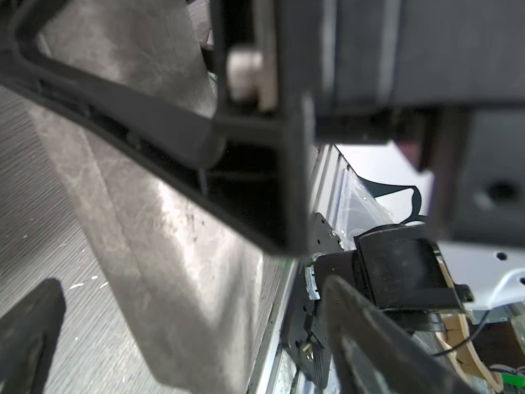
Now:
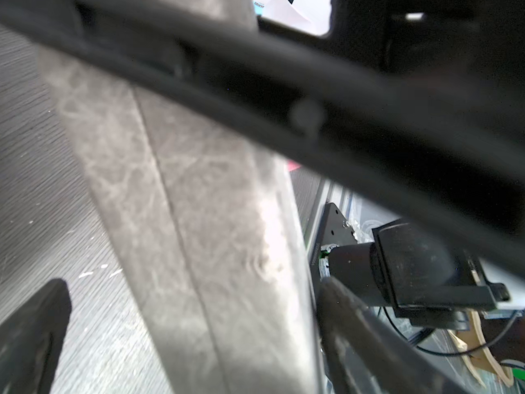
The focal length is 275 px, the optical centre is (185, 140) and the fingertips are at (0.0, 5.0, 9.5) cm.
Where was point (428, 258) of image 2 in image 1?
[400, 263]
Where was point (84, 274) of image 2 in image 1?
[75, 285]
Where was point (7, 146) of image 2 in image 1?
[3, 166]
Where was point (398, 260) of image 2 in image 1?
[374, 266]
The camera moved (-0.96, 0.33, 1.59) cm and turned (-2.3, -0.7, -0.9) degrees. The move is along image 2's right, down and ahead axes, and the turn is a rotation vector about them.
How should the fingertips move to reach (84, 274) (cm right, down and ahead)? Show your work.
In image 1: (75, 285)
Lens distortion: small
With the camera's turn undone = (75, 285) rotated by (2.3, 0.7, 0.9) degrees = (79, 269)
Disparity in x = 79 - 84 = -5 px, too small to triangulate
Estimated depth ≈ 19.3 cm
Right of the camera ≈ -7.2 cm
Down from the camera ≈ 8.9 cm
From the fingertips = (right, down, depth) - fingertips = (-7.2, 8.9, 19.3) - (0.0, 5.0, 9.5) = (-7.2, 3.9, 9.8) cm
Between the fingers? no
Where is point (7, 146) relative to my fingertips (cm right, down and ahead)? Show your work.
In image 1: (3, 166)
Lens distortion: small
With the camera's turn undone = (3, 166) rotated by (2.3, 0.7, 0.9) degrees = (8, 152)
Disparity in y = 152 - 146 = 6 px, too small to triangulate
Estimated depth ≈ 19.3 cm
Right of the camera = (x - centre x) × depth / focal length = (7 - 185) × 19.3 / 275 = -12.5 cm
Down from the camera = (y - centre y) × depth / focal length = (146 - 140) × 19.3 / 275 = 0.4 cm
From the fingertips = (right, down, depth) - fingertips = (-12.5, 0.4, 19.3) - (0.0, 5.0, 9.5) = (-12.5, -4.6, 9.8) cm
Between the fingers? no
